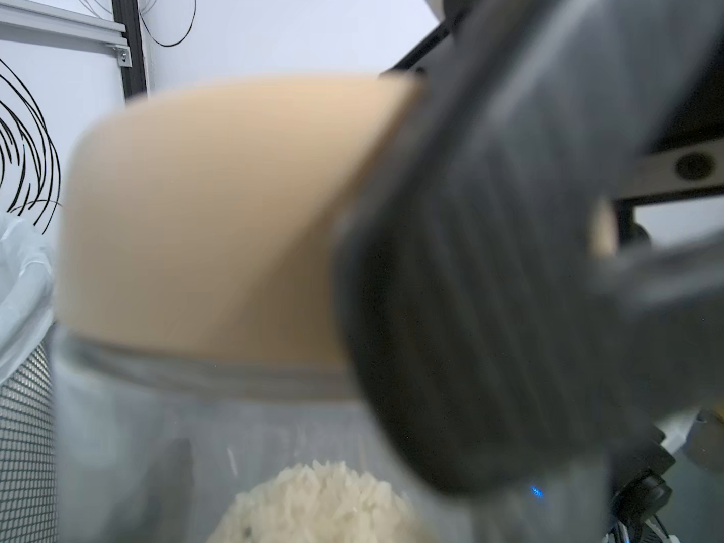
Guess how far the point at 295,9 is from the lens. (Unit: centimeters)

52.3 cm

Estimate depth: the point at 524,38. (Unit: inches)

1.6 in

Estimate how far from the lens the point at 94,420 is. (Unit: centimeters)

5.2 cm

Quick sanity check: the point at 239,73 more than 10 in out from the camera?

yes

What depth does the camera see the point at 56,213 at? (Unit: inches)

20.0 in

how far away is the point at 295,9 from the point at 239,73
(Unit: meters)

0.133 m

